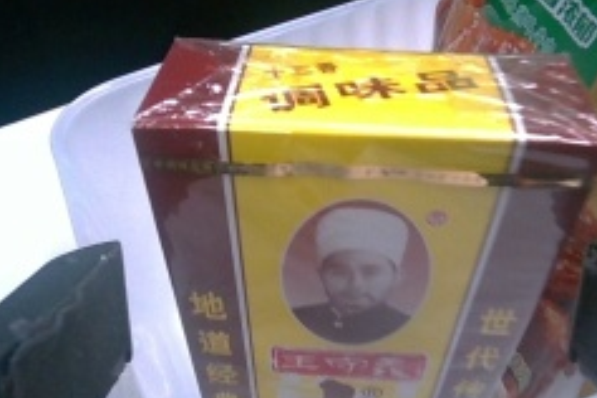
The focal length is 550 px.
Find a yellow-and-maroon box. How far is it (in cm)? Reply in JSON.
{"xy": [369, 177], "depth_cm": 6.2}
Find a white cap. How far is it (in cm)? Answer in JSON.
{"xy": [353, 227], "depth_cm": 6.7}
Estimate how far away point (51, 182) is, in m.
0.29
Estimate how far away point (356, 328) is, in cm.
8.1
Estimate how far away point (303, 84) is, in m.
0.07
